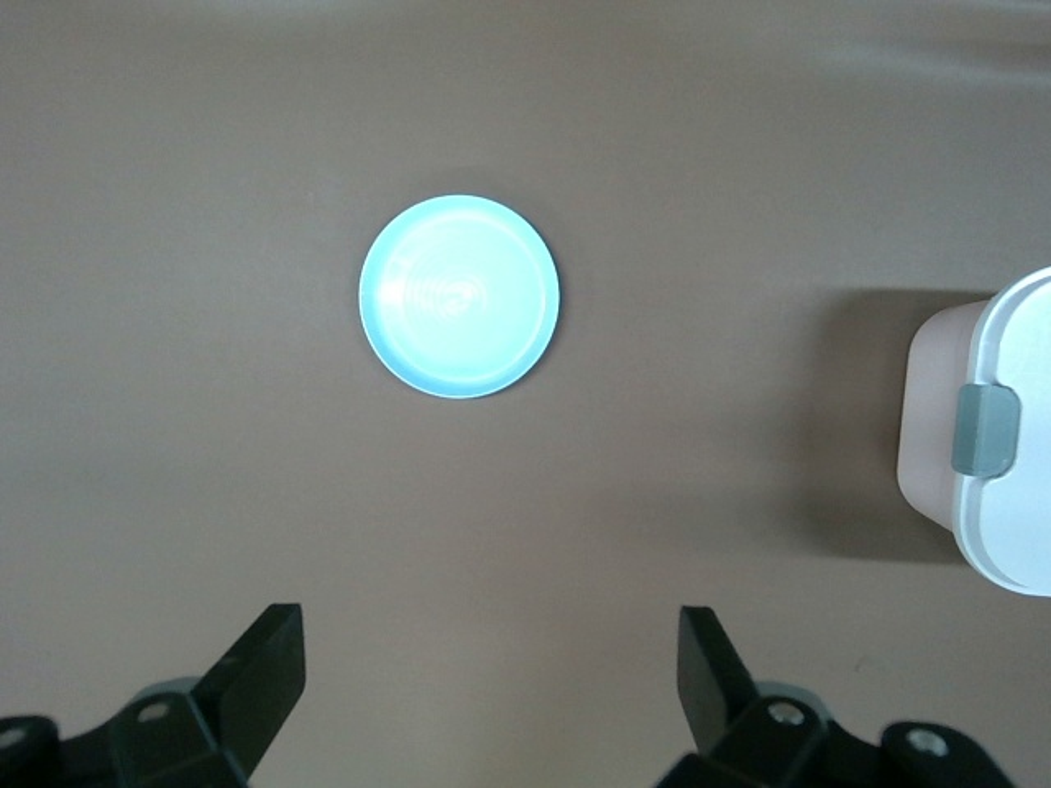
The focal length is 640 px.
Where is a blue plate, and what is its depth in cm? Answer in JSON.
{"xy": [457, 296], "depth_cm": 59.5}
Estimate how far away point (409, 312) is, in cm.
59.9
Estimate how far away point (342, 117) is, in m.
0.591
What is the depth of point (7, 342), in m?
0.623
